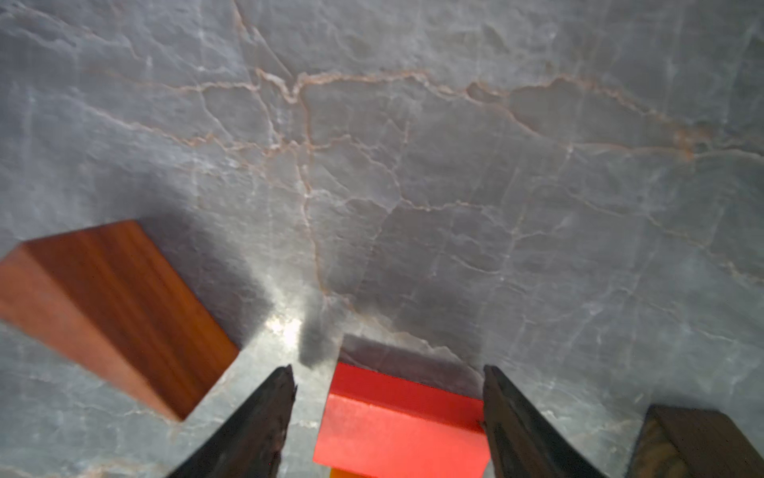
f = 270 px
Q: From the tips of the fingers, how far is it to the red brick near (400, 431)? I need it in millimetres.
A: 14 millimetres
